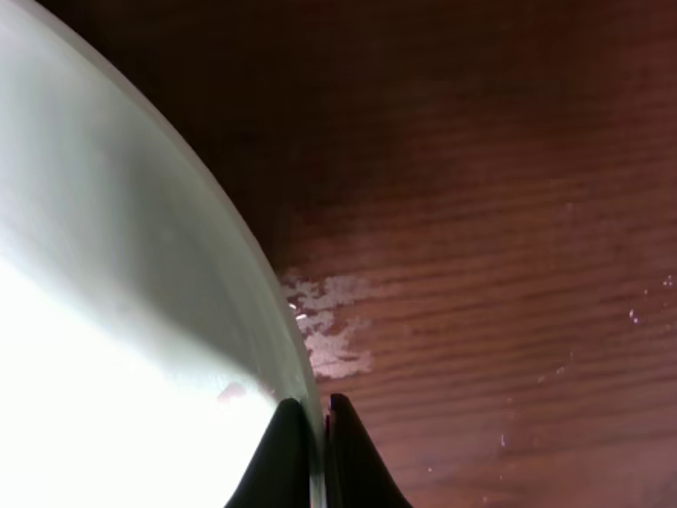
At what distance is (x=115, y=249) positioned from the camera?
108 millimetres

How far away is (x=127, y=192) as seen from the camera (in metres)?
0.10

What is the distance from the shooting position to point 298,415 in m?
0.08

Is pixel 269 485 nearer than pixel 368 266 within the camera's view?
Yes

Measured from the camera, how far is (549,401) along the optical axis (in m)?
0.16

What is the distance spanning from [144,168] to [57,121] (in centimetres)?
2.0

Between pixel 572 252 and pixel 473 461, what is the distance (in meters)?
0.07

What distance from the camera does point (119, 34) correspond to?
0.10 m

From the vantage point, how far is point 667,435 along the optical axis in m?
0.17

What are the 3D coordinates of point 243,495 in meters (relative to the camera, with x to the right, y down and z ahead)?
(-0.012, 0.030, 0.060)

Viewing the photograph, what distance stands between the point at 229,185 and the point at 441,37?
60 mm

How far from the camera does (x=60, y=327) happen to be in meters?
0.11

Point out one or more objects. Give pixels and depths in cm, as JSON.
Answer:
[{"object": "pale scuff", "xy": [330, 313], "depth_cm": 13.5}]

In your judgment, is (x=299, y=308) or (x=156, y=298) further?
(x=299, y=308)

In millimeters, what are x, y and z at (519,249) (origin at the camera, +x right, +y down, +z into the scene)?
(49, -1, 138)

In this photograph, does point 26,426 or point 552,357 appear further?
point 552,357

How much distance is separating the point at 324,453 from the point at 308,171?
7.0 cm

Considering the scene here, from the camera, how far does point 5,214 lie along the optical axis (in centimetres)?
10.3
